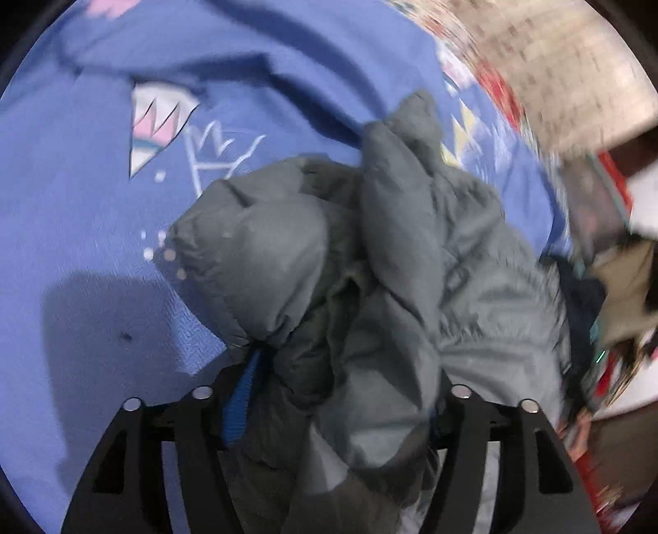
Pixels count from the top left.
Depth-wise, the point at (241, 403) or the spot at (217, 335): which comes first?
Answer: the point at (241, 403)
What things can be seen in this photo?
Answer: A crumpled grey padded fabric item, a printed blue cloth, black gripper fingers and some blurry clutter are in view.
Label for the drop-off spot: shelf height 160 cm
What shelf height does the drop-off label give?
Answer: 160 cm
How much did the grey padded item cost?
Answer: Can't tell from the photo.
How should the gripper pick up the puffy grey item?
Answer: Pinch a raised fold and lift slowly.
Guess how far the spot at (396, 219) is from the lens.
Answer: 9.4cm
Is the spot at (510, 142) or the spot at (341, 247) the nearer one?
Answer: the spot at (341, 247)
